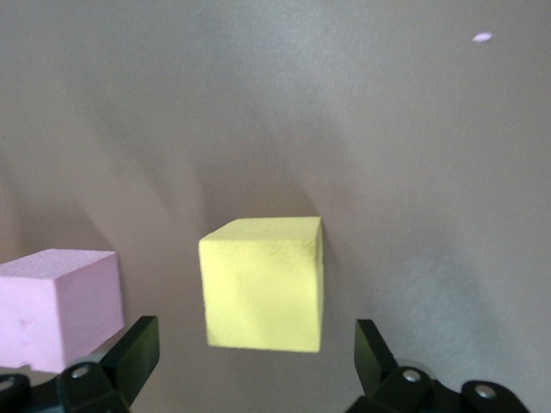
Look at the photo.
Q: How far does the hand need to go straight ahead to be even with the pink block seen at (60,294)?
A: 0.036m
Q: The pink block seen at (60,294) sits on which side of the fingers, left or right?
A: Left
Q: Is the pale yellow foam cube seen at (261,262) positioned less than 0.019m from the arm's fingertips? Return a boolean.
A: False
